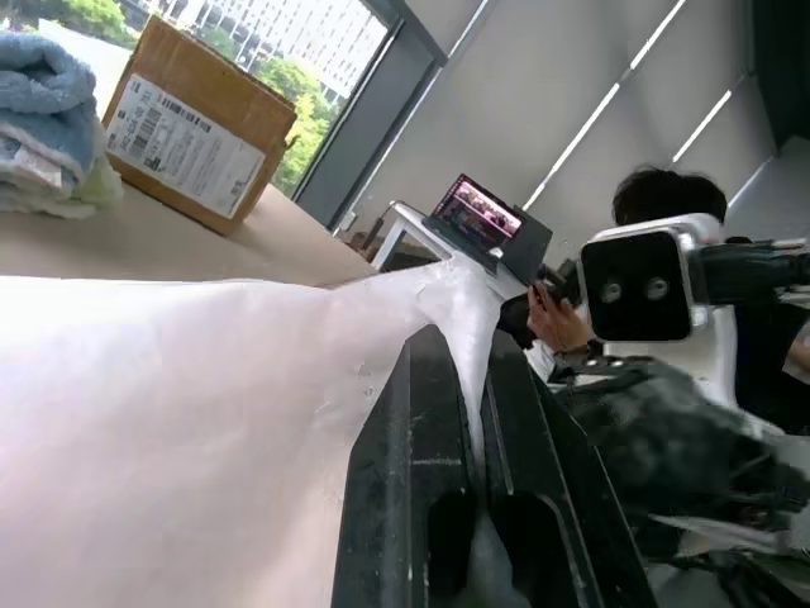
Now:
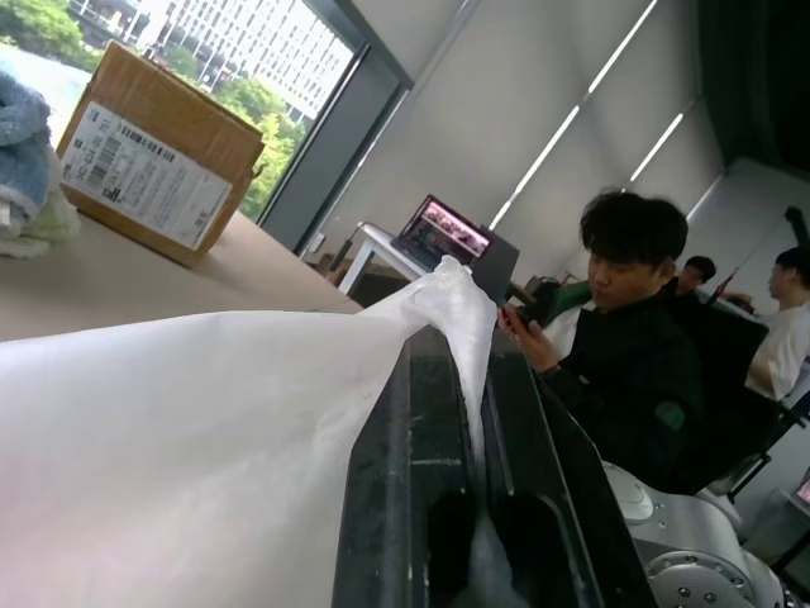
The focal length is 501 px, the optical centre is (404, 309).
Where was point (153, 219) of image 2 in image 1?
[191, 188]
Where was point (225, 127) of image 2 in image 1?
[259, 98]
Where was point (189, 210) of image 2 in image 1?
[225, 180]
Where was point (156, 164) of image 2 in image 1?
[193, 134]
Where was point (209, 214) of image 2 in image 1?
[244, 183]
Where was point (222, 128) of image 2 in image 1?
[256, 99]
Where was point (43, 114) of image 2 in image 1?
[90, 84]
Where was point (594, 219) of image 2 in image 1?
[627, 198]
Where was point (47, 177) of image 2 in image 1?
[93, 144]
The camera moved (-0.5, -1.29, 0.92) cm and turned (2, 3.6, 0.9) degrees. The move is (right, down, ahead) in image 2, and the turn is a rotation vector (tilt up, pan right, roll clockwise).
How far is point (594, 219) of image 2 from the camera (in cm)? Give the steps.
In image 1: (627, 198)
Lens distortion: small
Corrected for the turn = (627, 198) rotated by (-2, -3.6, -0.9) degrees = (587, 216)
Parallax in x = 587 − 594 = -7 px, too small to triangulate
Estimated depth ≈ 93.3 cm
